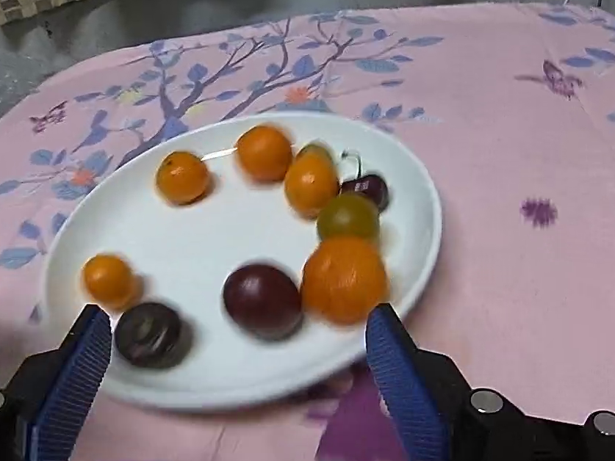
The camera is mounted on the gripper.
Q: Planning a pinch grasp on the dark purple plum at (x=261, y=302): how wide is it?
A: 4.2 cm
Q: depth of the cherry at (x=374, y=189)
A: 27.4 cm
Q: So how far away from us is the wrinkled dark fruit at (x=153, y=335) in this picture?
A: 22.4 cm
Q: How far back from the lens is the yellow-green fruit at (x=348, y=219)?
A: 24.2 cm
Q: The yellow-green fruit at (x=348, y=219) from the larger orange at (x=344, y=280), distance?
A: 4.4 cm
